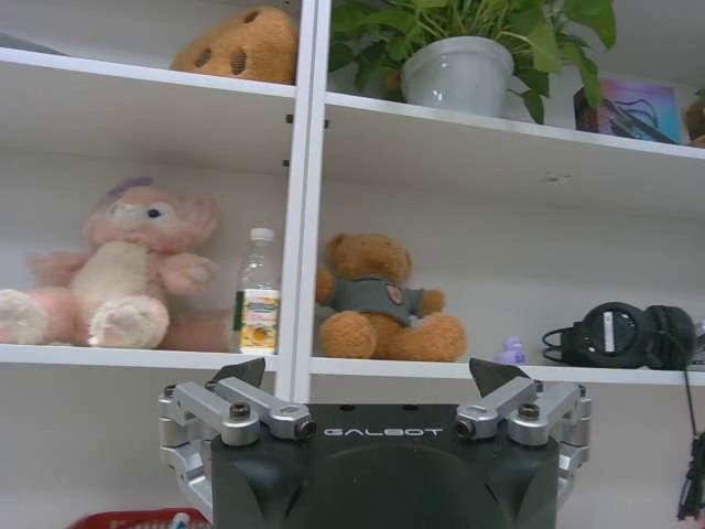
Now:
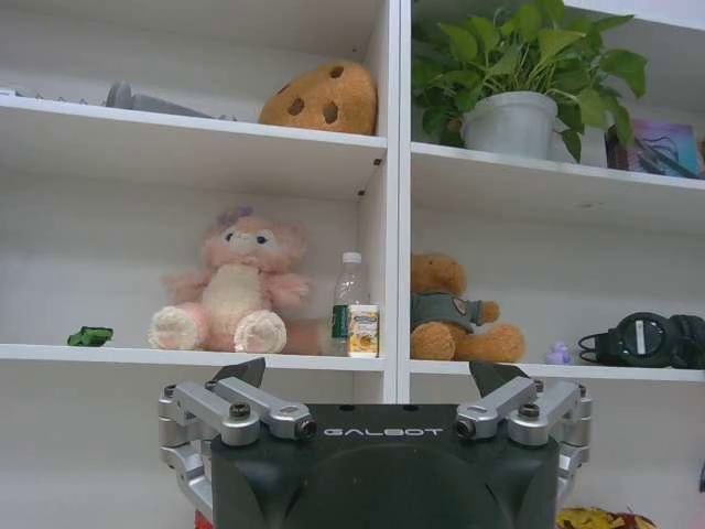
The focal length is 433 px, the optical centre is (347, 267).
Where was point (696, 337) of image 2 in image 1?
[675, 332]
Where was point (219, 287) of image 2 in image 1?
[94, 268]
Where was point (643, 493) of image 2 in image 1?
[616, 514]
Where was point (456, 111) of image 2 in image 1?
[393, 63]
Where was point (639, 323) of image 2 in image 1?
[608, 315]
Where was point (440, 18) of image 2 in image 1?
out of view
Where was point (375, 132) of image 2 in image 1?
[292, 86]
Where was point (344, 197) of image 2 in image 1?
[269, 169]
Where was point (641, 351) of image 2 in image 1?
[610, 348]
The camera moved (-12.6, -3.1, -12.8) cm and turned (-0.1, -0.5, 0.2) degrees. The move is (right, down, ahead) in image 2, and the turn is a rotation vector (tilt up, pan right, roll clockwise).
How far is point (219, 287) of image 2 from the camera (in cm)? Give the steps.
Same point in image 1: (94, 268)
Lens distortion: small
Without the rotation = (94, 268) rotated by (0.1, 0.5, -0.2) degrees = (99, 268)
Disparity in x = 99 - 219 = -120 px
Pixels from centre = 99 - 347 = -248 px
Depth = (focal length * move right - pixels from centre * move ahead) / disparity = (433 * (-12.6) - (-248) * (-12.8)) / (-120) = (-5455.8 - 3174.4) / (-120) = -8630.2 / (-120) = 71.9 cm
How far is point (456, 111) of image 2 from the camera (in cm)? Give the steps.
Same point in image 1: (393, 63)
Lens distortion: small
Without the rotation = (393, 63) rotated by (0.1, 0.5, -0.2) degrees = (396, 62)
Disparity in x = 396 - 456 = -60 px
Pixels from centre = 396 - 347 = 49 px
Depth = (focal length * move right - pixels from centre * move ahead) / disparity = (433 * (-12.6) - 49 * (-12.8)) / (-60) = (-5455.8 - (-627.2)) / (-60) = -4828.6 / (-60) = 80.5 cm
